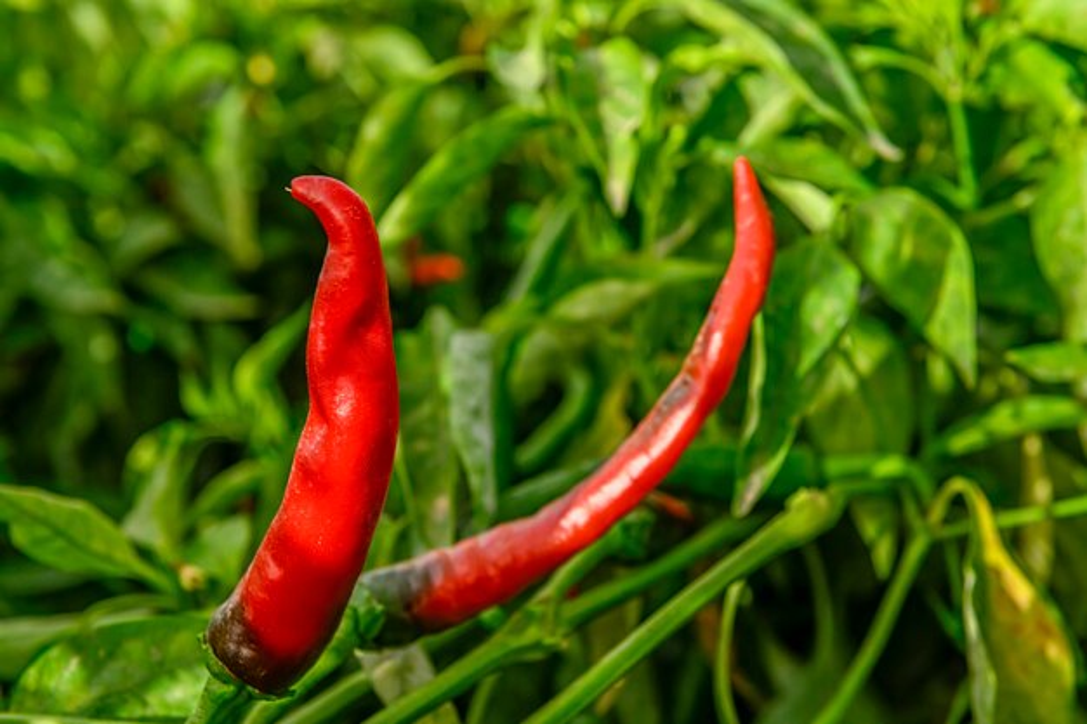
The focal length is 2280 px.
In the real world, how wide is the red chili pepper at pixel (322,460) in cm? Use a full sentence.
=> The width across the red chili pepper at pixel (322,460) works out to 1.6 centimeters.
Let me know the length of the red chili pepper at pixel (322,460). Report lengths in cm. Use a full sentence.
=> Lengthwise, the red chili pepper at pixel (322,460) comes in at around 8.5 centimeters.
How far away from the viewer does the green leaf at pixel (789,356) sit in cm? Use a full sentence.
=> By my estimate, the green leaf at pixel (789,356) is 46.6 centimeters from the camera.
